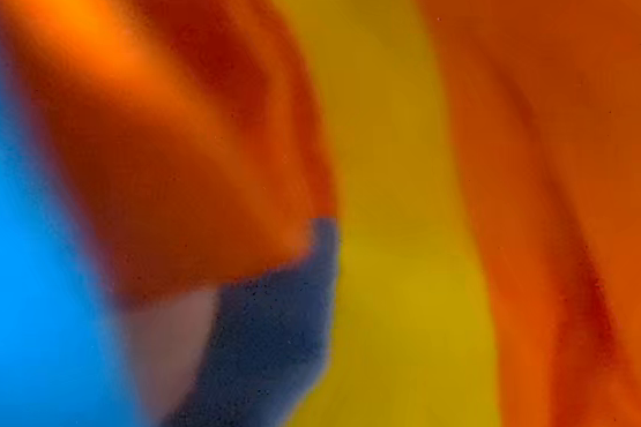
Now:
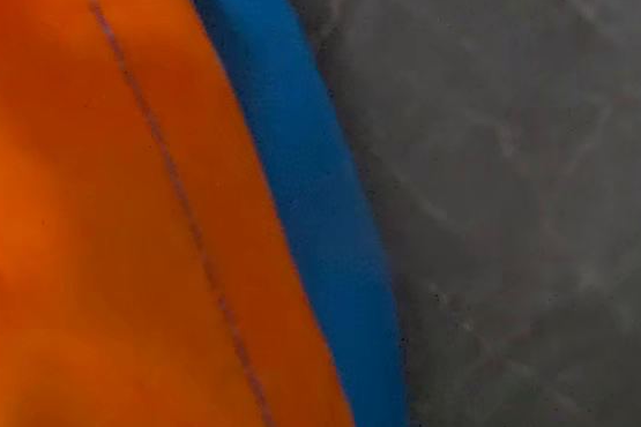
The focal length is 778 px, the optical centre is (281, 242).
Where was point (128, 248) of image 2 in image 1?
out of view
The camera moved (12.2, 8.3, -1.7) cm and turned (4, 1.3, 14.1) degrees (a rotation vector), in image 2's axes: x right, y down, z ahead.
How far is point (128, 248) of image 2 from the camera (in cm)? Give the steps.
Match in image 1: out of view, so can't triangulate
Estimated depth ~ 9.2 cm
